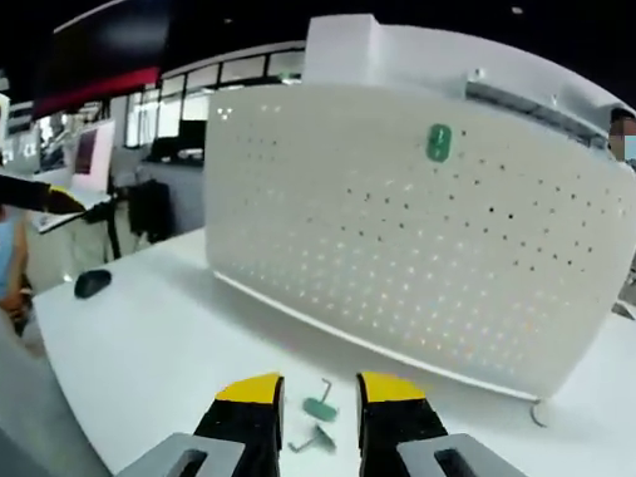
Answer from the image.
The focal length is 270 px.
The camera's distance to the mounted hook at pixel (439, 142) comes out to 271 millimetres.
The estimated depth of point (161, 384) from the camera is 263 millimetres.
Point (206, 198) lies at roughly 488 millimetres from the camera.
The z-distance from the camera to point (329, 249) is 381 millimetres.
The distance of point (131, 358) from the mounted hook at pixel (439, 142) is about 499 millimetres.
From the viewpoint of this photo, point (172, 246) is 637 millimetres away.
In camera coordinates, point (257, 84) has a depth of 3658 millimetres.
The distance separating point (161, 384) and point (206, 198) is roughly 349 millimetres.
